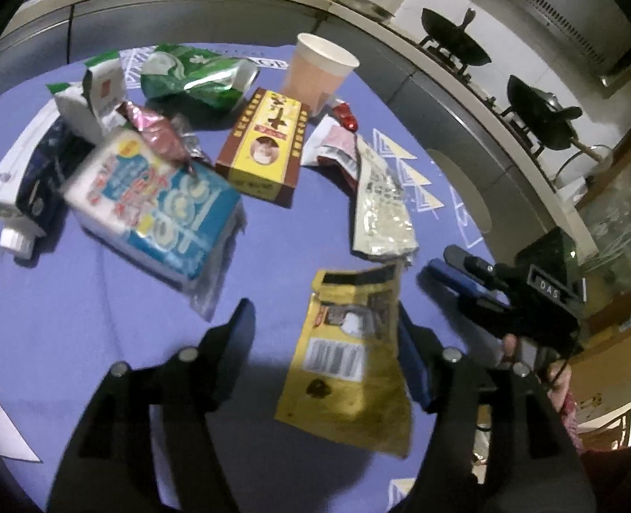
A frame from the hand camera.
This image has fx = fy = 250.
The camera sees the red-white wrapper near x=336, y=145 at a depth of 211mm.
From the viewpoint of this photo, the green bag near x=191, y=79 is 144mm away.
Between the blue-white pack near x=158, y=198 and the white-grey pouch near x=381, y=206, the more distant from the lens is the white-grey pouch.
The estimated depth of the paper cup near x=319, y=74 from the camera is 196mm.
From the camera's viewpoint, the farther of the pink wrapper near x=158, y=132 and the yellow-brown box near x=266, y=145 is the yellow-brown box.
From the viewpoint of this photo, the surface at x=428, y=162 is 335mm away.
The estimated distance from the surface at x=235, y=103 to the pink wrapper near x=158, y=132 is 86mm.
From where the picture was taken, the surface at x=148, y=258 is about 103mm away.
